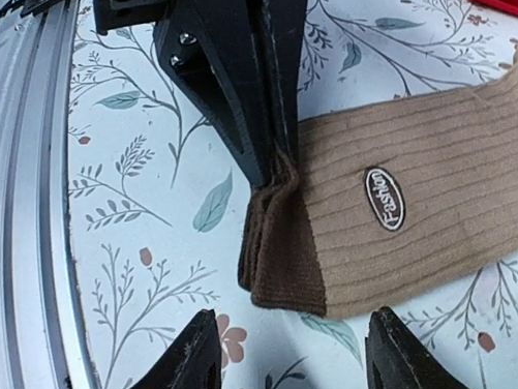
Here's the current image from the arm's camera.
In tool coordinates, the vertical delta from the gripper's pointing axis to the pale label at 383,199 is 1.2 centimeters up.
In tool coordinates, the vertical delta from the gripper's pointing axis to the dark cuff at 276,256 is 0.6 centimeters up.
From the viewpoint of this photo, the dark cuff at 276,256 is 11.2 centimeters away.
